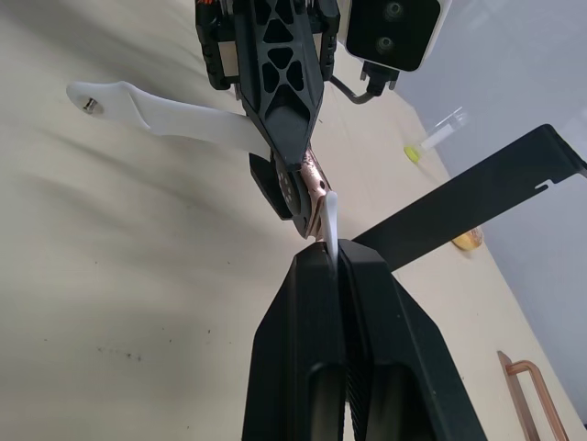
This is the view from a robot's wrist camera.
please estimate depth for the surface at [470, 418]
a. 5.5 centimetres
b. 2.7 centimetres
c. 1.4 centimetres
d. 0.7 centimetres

a

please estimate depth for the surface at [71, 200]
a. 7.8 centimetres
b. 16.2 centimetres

b

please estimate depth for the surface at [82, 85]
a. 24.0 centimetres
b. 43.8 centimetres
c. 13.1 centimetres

c

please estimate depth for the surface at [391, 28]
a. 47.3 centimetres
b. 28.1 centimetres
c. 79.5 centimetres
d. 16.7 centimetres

d

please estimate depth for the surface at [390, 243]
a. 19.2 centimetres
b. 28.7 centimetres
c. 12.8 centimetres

b

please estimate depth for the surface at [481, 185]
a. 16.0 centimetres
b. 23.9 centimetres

b

